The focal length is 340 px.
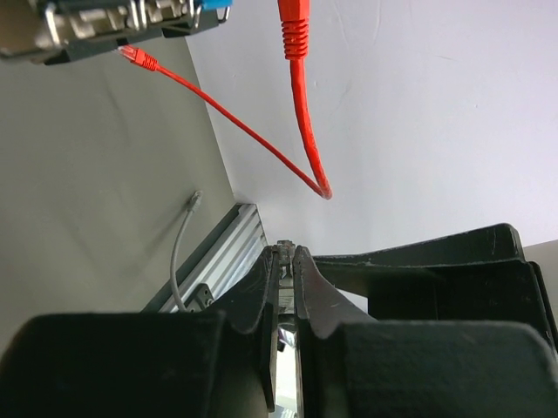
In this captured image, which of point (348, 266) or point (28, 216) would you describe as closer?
point (348, 266)

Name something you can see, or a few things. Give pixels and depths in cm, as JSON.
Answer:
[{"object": "plug", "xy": [285, 252], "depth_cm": 13.3}]

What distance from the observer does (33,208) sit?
0.31 m

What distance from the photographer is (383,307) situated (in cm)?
21.5

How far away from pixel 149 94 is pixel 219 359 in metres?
0.46

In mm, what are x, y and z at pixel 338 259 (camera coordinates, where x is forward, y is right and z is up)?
(188, 31, -28)

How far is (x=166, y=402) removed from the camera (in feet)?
0.10

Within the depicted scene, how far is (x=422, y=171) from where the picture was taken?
1.797ft

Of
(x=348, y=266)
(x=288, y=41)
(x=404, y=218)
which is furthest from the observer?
(x=404, y=218)

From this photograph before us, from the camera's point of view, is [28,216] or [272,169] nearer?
[28,216]

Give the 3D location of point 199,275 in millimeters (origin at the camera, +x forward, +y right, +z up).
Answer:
(533, -132, -104)

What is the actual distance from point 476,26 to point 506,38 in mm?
40

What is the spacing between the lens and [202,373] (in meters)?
0.03

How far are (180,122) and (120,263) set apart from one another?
0.21 m

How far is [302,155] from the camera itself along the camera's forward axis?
600 mm

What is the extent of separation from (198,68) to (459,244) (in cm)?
47.7

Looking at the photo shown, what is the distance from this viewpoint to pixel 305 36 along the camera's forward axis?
13.4cm

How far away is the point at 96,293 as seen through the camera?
1.205 feet
